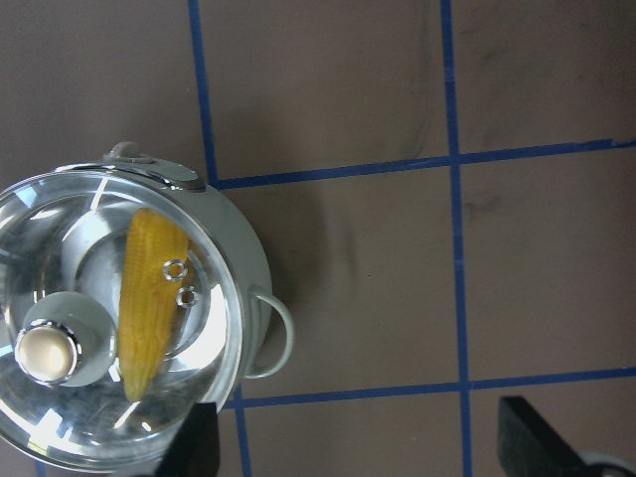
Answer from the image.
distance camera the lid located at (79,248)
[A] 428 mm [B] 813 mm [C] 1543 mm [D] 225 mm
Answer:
A
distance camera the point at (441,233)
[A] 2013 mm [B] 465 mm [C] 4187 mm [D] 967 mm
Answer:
B
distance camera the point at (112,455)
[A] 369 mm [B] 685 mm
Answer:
A
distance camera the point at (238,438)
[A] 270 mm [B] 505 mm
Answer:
B
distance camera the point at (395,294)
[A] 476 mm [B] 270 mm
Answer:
A
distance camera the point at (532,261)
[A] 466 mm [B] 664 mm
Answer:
A
